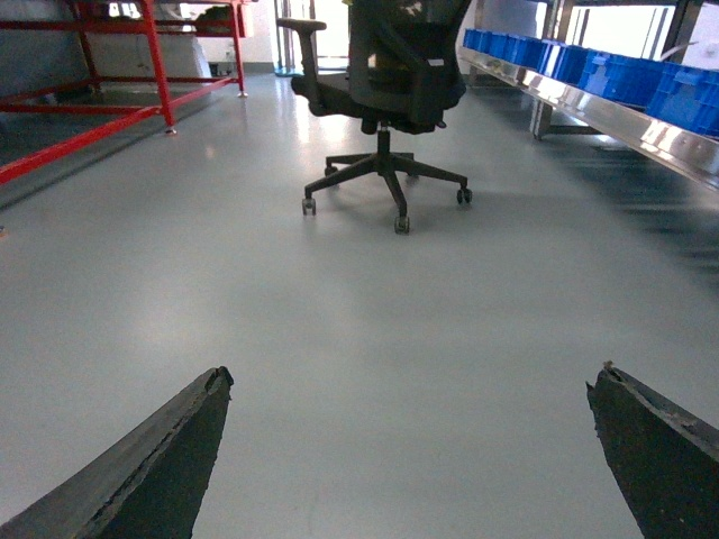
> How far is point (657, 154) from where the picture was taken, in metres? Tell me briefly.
1.31 metres.
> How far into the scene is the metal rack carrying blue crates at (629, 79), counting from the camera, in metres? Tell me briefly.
Its depth is about 1.57 metres.
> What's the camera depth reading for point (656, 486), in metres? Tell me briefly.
Its depth is about 0.08 metres.
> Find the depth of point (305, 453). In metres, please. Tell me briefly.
Maybe 0.78 metres.
